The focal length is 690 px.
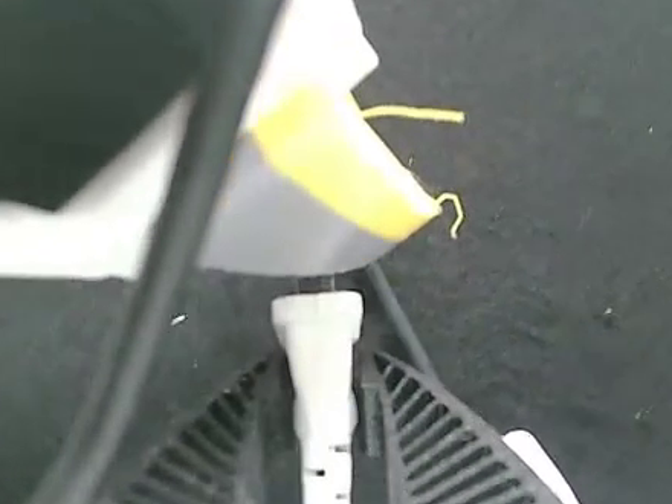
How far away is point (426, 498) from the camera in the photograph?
0.295ft

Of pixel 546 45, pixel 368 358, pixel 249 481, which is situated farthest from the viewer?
pixel 546 45

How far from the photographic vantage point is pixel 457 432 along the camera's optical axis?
102mm

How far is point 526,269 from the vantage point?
210 millimetres

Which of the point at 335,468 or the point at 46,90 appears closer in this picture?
the point at 46,90

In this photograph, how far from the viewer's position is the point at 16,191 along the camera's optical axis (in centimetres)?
7.3

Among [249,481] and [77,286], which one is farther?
[77,286]

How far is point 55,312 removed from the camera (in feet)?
0.58

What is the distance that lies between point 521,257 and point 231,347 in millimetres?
93

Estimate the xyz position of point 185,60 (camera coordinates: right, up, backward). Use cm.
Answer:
(-1.4, 1.8, -6.7)

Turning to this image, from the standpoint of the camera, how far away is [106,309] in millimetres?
181

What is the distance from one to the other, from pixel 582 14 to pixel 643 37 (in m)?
0.03

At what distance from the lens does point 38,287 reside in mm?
180

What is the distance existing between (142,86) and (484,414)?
0.15m

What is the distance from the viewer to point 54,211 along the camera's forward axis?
76 millimetres

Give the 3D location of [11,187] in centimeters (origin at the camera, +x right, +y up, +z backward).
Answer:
(-3.2, 0.6, -7.2)

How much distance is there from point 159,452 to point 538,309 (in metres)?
0.14
